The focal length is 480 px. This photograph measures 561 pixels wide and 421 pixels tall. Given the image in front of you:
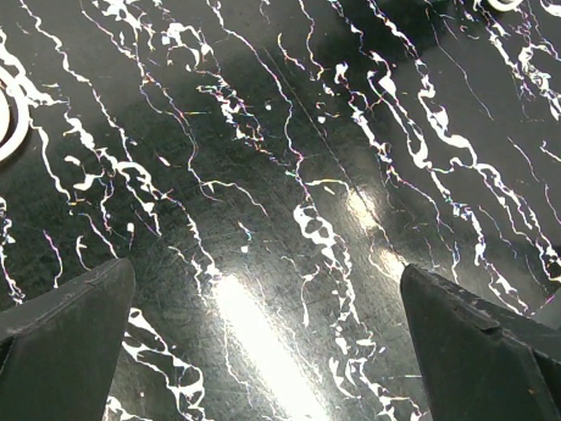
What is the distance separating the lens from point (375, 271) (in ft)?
1.34

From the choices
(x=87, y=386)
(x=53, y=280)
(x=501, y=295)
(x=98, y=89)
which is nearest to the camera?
(x=87, y=386)

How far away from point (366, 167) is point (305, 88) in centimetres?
9.0

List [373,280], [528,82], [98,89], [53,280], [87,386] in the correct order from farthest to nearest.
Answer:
1. [528,82]
2. [373,280]
3. [98,89]
4. [53,280]
5. [87,386]

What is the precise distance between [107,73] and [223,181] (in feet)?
0.42

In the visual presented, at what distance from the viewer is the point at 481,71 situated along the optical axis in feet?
1.59

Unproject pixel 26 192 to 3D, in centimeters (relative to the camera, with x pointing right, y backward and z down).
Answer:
(-18.8, -34.7, -1.4)

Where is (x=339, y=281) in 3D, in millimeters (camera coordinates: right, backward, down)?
(49, -397, 59)

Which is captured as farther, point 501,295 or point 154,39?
point 501,295

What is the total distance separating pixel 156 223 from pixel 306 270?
0.13 metres

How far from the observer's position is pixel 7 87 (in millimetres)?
358

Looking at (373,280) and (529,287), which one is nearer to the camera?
(373,280)

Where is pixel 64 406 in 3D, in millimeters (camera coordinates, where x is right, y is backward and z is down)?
(-46, -100, 42)

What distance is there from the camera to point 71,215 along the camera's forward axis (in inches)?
13.88

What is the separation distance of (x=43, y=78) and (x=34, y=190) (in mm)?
91

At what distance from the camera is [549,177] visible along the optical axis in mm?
480

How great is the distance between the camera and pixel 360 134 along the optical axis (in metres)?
0.43

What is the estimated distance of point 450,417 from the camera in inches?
4.37

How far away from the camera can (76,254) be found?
34.7 centimetres

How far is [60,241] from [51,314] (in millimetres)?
275

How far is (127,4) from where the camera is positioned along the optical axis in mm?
400

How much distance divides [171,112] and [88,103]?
6.5 cm

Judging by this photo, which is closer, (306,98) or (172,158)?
(172,158)
